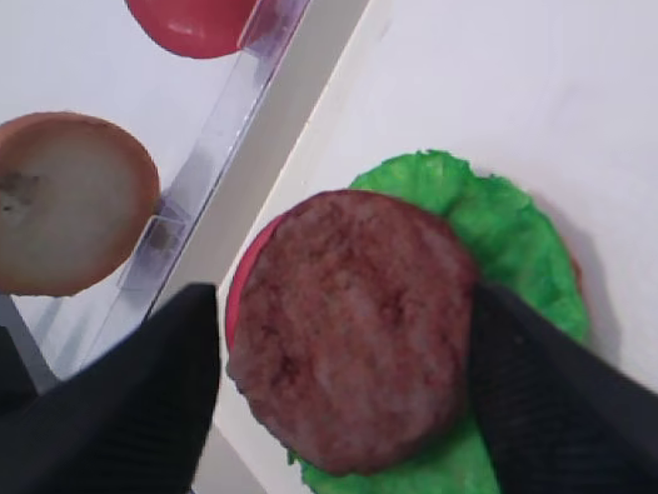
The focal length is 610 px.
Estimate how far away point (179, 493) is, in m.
0.095
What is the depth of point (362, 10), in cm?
27.9
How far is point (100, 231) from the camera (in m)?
0.312
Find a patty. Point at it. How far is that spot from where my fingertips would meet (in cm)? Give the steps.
Where the fingertips would meet: pixel (342, 322), depth ≈ 12.2 cm
Patty: pixel (348, 363), depth ≈ 15.3 cm
Forward = object depth − fingertip depth = 15.3 − 12.2 = 3.1 cm
Right of the fingertips ≈ 0.1 cm
Down from the fingertips ≈ 1.6 cm
Straight-line distance = √(forward² + right² + down²) = √(3.1² + 0.1² + 1.6²) = 3.5 cm
